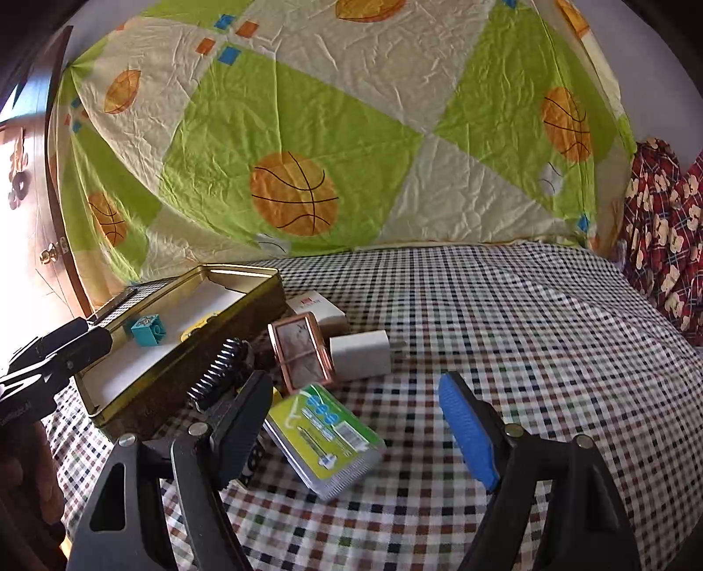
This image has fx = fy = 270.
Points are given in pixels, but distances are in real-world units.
How far does the spot at pixel <448, 386> sit from the spot at pixel <216, 218>? 51.3 cm.
Please tell me the depth of the spot at pixel <365, 505> as seen from the camera. 12.6 cm.
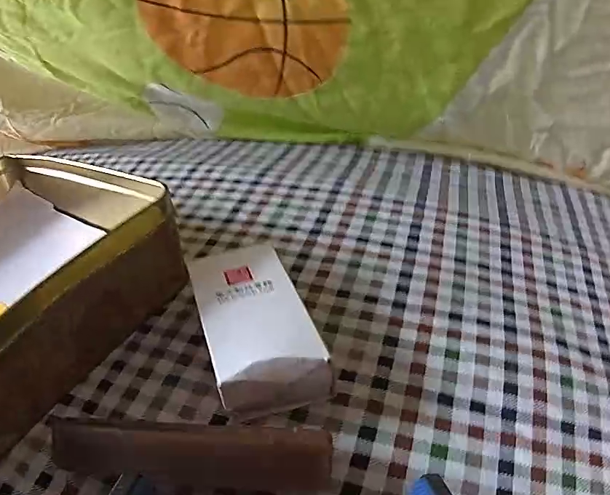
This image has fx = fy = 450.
How far does the spot at pixel <245, 446> sit from the spot at pixel <461, 432>? 8.1 cm.
Please tell me the depth of the spot at pixel <94, 51> as seen from the camera. 32.2 cm.
